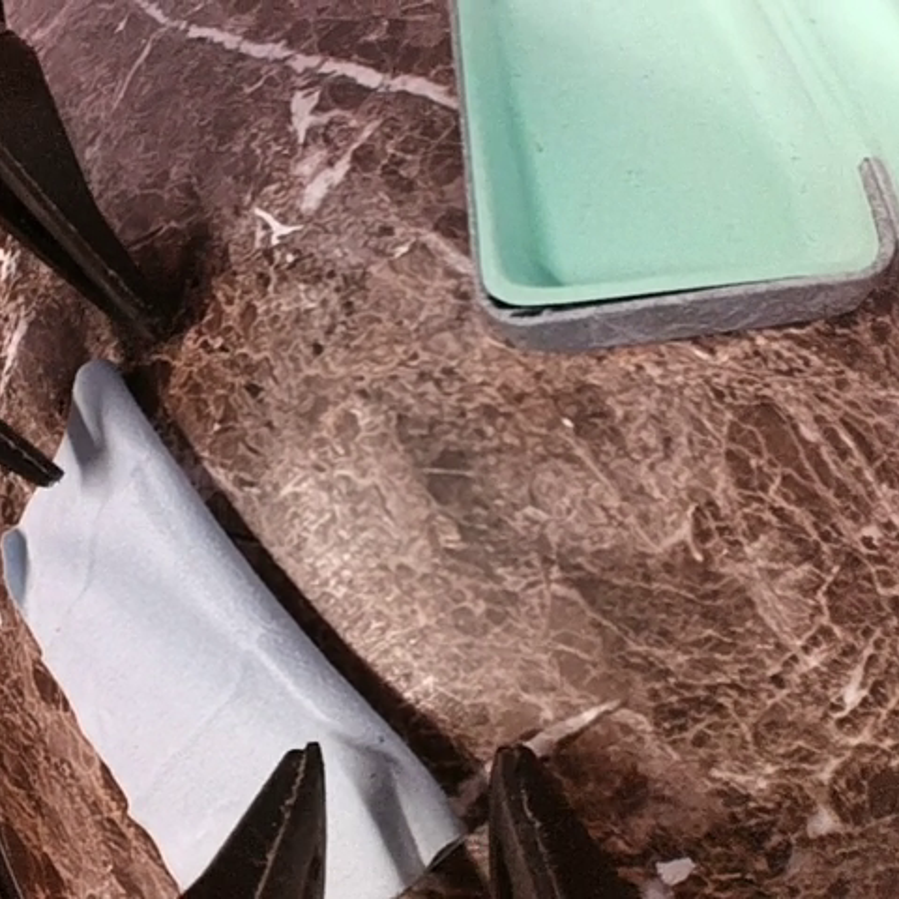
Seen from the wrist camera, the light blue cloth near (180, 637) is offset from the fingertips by 4.8cm to the left.
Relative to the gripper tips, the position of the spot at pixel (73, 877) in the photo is lower.
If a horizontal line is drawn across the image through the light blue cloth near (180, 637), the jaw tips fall below it.
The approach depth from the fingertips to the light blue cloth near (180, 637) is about 3.4cm.
